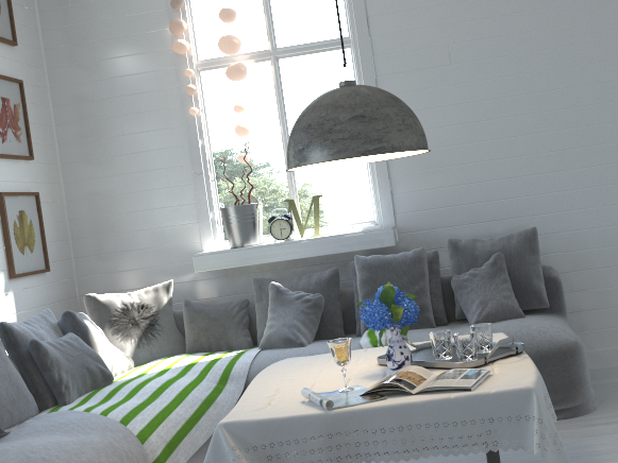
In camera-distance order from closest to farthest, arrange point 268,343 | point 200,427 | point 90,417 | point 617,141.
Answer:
point 90,417 → point 200,427 → point 268,343 → point 617,141

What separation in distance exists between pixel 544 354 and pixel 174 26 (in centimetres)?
364

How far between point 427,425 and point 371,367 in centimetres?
86

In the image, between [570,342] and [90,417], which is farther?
[570,342]

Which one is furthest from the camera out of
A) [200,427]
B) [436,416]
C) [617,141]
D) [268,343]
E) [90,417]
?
[617,141]

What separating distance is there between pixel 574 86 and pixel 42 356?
4082 mm

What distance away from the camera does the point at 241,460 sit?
10.6 feet

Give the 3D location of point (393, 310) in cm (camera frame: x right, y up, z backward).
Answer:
(34, -32, -377)

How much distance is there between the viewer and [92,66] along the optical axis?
731 centimetres

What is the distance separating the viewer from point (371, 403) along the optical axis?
10.8 feet

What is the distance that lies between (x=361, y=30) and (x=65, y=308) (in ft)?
9.93

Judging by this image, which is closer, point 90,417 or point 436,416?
point 436,416

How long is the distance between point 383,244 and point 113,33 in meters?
2.64

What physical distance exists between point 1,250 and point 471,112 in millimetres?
3409

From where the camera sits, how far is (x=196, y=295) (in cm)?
725

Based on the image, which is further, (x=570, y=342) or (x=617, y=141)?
(x=617, y=141)

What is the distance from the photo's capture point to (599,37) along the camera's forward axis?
264 inches

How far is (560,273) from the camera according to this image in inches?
268

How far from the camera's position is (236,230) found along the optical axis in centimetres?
693

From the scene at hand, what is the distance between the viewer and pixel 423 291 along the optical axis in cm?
633

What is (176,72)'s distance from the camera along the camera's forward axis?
23.6 feet

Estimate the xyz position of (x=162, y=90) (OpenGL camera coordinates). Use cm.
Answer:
(-111, 107, -723)

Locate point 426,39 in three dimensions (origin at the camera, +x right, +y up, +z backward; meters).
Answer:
(0.86, 1.41, -6.90)
